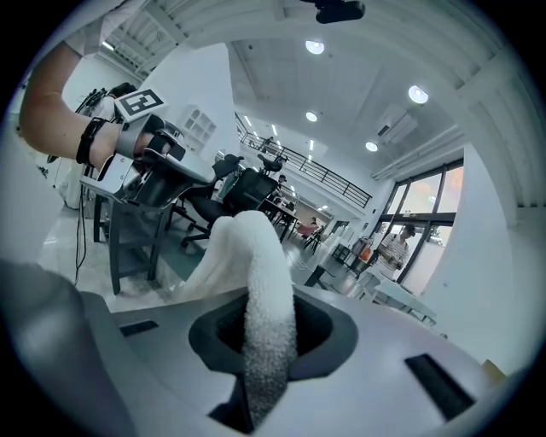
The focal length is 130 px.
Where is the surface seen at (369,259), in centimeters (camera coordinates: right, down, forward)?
(367.7, 169.2, 416.1)

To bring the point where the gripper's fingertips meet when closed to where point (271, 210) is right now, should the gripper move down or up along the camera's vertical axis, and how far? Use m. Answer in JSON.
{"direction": "up", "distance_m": 0.160}

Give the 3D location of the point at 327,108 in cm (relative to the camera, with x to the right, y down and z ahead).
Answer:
(238.4, -495.3, 459.2)

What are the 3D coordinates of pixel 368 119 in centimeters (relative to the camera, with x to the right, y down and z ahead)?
(392.9, -405.4, 385.1)

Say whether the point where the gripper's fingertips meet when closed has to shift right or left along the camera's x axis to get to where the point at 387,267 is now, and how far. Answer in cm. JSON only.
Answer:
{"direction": "right", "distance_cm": 185.0}

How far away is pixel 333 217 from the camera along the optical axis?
7110 mm

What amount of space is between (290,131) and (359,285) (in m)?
7.719

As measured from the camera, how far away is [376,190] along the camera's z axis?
585.8 centimetres

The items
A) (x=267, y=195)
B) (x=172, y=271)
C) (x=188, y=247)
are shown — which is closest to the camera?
(x=172, y=271)

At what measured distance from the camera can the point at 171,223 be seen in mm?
1477

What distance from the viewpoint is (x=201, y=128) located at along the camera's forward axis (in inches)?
124.13

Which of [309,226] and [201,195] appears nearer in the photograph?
[201,195]

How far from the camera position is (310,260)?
140.20 inches

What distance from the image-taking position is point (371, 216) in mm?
5411

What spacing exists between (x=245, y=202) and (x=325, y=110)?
20.782 ft

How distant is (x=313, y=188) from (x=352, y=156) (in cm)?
299.8

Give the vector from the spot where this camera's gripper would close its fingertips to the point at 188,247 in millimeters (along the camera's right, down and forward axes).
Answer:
(-978, 303, 1152)

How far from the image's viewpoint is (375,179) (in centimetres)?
618.4

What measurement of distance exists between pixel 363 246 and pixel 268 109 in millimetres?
8374

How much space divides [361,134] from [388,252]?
586.8 cm

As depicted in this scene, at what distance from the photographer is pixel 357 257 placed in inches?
191.87

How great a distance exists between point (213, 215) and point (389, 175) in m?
7.921

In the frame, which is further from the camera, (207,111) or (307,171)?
(307,171)

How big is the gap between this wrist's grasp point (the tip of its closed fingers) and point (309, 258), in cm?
393.4

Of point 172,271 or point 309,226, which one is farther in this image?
point 309,226

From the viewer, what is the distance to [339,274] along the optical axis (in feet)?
11.450

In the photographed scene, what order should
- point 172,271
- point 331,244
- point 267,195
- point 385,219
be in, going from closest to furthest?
point 172,271, point 267,195, point 385,219, point 331,244
